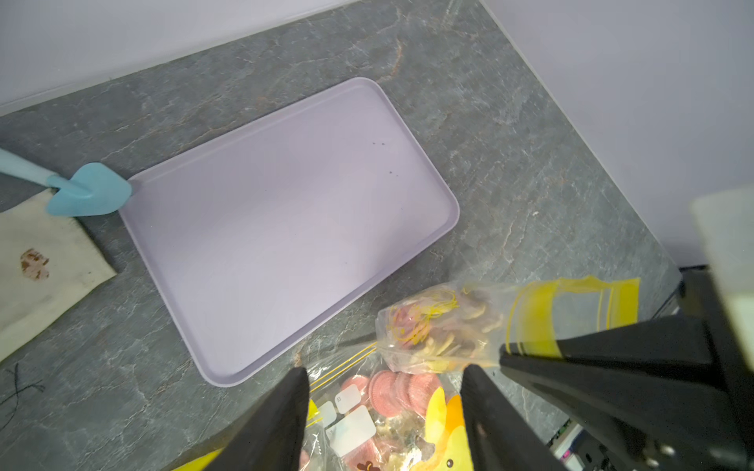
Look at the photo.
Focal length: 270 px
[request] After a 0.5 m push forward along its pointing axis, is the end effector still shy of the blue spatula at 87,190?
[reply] No
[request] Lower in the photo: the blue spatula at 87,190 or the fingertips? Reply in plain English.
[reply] The fingertips are lower in the photo.
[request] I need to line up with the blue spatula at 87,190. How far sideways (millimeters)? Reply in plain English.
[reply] To be in line with the blue spatula at 87,190, the fingertips should slide 349 mm to the left.
